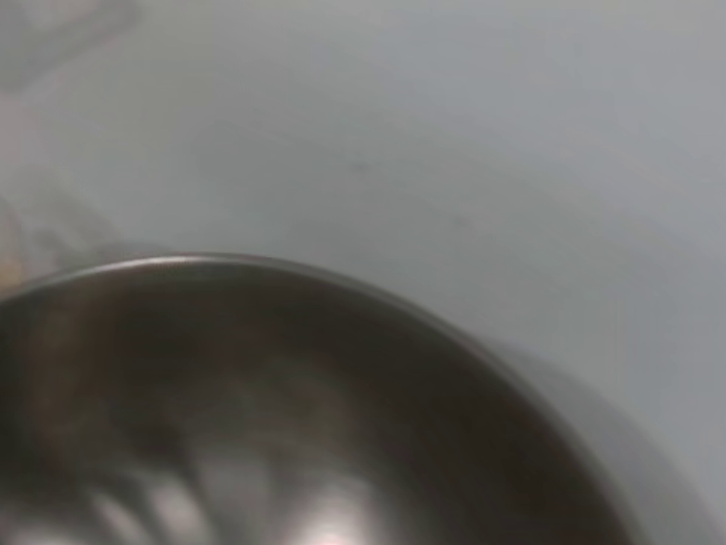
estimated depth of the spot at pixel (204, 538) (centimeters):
27.9
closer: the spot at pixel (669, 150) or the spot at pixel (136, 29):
spot at pixel (669, 150)
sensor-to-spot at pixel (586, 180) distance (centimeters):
31.0
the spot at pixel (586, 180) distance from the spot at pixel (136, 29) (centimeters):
18.3
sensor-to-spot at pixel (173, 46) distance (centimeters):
35.7
